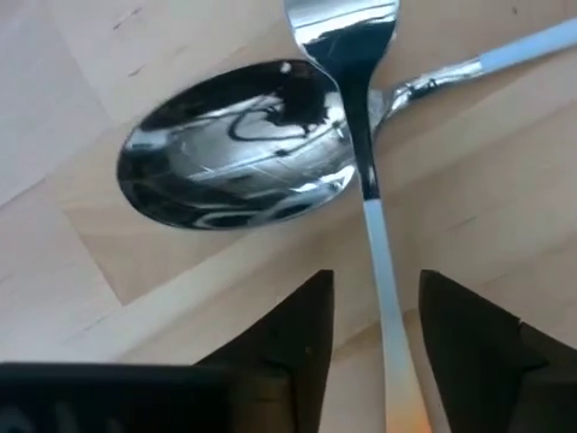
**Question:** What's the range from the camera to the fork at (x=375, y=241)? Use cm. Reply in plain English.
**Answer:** The camera sees the fork at (x=375, y=241) at a depth of 10.9 centimetres.

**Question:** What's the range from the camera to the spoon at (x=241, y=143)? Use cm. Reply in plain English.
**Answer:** The camera sees the spoon at (x=241, y=143) at a depth of 9.3 centimetres.

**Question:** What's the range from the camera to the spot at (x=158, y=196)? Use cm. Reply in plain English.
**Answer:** The camera sees the spot at (x=158, y=196) at a depth of 9.6 centimetres.

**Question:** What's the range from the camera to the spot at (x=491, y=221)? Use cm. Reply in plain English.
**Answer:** The camera sees the spot at (x=491, y=221) at a depth of 10.5 centimetres.

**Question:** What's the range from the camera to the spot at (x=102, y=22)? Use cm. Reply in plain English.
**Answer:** The camera sees the spot at (x=102, y=22) at a depth of 11.9 centimetres.

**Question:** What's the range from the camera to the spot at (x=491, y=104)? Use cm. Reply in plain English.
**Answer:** The camera sees the spot at (x=491, y=104) at a depth of 10.3 centimetres.

